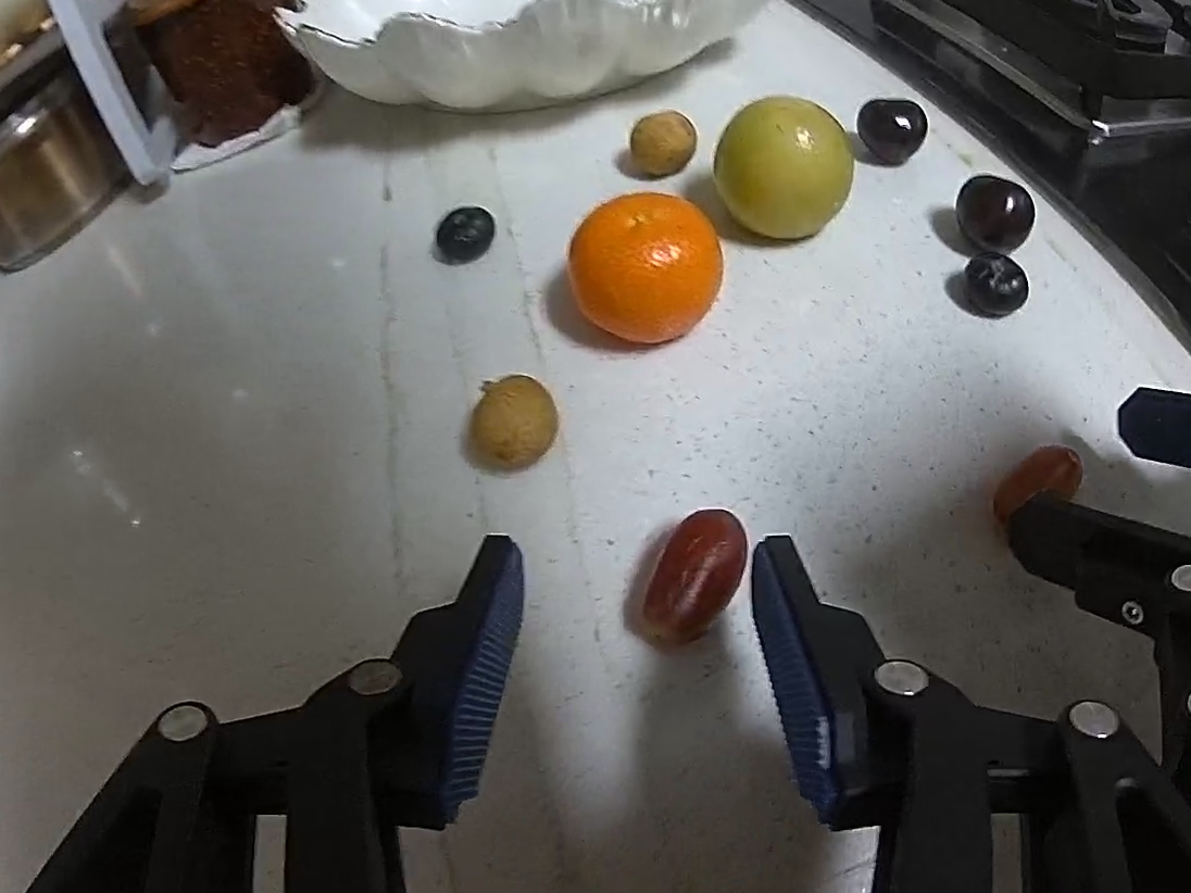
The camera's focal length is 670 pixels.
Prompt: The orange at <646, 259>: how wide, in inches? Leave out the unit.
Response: 1.7

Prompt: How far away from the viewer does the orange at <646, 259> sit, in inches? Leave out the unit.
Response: 6.9

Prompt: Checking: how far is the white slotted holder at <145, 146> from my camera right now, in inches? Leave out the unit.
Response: 11.1

